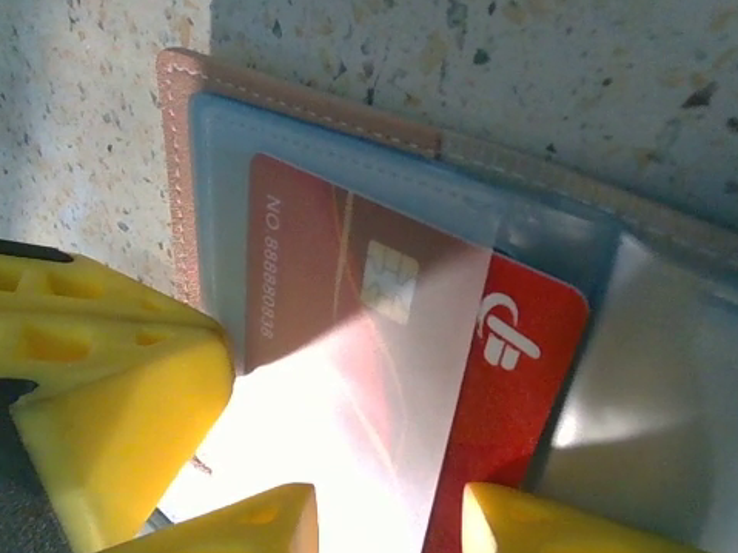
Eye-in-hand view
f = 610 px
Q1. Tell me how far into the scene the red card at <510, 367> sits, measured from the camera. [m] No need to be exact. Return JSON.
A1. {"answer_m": 0.08}

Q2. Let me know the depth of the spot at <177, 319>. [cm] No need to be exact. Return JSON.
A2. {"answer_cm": 11}

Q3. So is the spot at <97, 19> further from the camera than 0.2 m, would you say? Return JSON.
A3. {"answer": false}

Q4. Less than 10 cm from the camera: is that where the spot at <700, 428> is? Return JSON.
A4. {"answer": true}

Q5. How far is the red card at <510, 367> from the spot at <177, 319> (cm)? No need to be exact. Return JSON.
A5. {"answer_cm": 6}

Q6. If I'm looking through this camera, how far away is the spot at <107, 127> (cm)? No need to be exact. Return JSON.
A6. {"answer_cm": 14}

